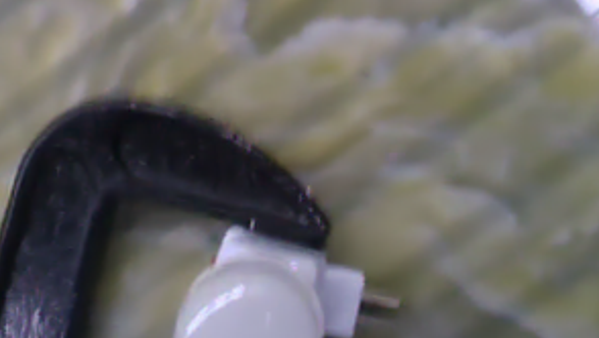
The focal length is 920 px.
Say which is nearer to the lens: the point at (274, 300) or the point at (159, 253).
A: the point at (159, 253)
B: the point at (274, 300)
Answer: B
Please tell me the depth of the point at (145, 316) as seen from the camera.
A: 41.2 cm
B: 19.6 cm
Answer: A
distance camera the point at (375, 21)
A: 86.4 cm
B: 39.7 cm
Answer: B
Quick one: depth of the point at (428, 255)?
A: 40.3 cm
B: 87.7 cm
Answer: A
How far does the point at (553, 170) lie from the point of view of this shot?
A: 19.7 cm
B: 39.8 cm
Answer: B
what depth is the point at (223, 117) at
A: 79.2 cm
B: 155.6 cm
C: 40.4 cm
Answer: C
